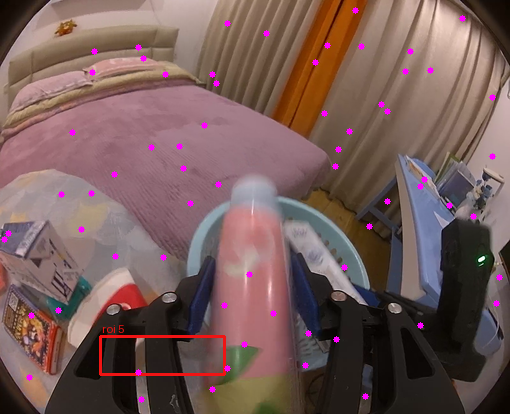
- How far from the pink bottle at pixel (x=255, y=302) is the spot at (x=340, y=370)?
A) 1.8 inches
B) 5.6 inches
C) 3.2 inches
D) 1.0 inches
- A
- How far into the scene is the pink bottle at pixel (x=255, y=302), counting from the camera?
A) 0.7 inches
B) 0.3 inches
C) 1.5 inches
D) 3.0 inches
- D
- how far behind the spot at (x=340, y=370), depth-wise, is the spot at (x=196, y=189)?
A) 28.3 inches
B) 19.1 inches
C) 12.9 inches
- B
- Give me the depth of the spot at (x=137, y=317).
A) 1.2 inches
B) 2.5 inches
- B
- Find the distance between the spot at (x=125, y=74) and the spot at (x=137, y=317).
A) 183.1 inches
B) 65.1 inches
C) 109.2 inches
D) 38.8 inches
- B
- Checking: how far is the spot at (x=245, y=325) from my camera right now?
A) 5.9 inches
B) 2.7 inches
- B
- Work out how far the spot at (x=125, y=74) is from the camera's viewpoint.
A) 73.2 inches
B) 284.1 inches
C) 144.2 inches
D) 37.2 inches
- D
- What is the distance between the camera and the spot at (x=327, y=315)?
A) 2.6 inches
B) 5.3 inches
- A
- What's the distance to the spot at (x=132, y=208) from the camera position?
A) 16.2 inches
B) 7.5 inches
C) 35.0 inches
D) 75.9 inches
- A
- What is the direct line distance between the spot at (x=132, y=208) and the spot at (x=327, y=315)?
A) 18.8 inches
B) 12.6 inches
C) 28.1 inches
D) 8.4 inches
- A
